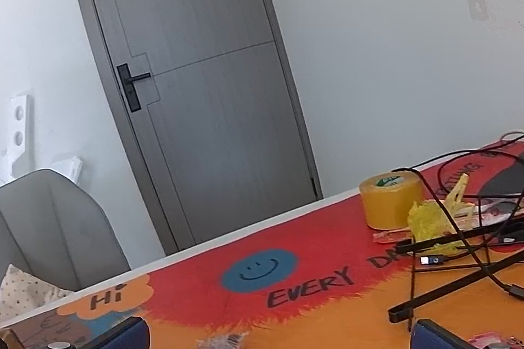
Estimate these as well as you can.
**Question:** To centre the yellow tape roll in the next shot, should the wrist yaw right or left?
**Answer:** Right

**Question:** Moving sideways, through which edge could the yellow tape roll leave the frame only after the longer trip: right or left?
**Answer:** Left

